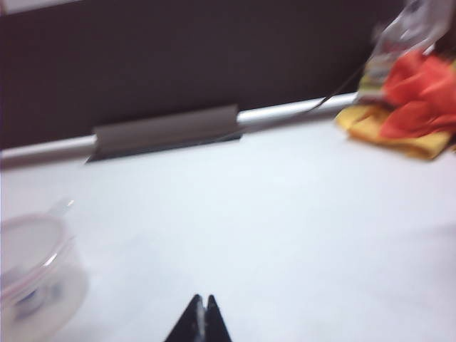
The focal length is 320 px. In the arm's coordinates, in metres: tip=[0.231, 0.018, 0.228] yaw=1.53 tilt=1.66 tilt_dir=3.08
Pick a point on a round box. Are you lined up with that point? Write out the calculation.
Round box: pixel (32, 278)
Going straight down, the gripper lands: below the image
Gap right in the image ≈ -0.220 m
Gap up in the image ≈ 0.162 m
Image right, in the arm's axes = (cos(yaw), sin(yaw)) = (cos(1.53), sin(1.53)) = (0.041, 0.999)
Image up, in the arm's axes = (-sin(yaw), cos(yaw)) = (-0.999, 0.041)
Move = gap right · image right + gap up · image up = -0.220 · (0.041, 0.999) + 0.162 · (-0.999, 0.041) = (-0.171, -0.213) m
Goal = tip + move = (0.231, 0.018) + (-0.171, -0.213) = (0.060, -0.195) m
Distance to move = √((-0.171)² + (-0.213)²) = 0.273 m
Lined up (within 0.02 m)? 0.273 ≥ 0.02, so no
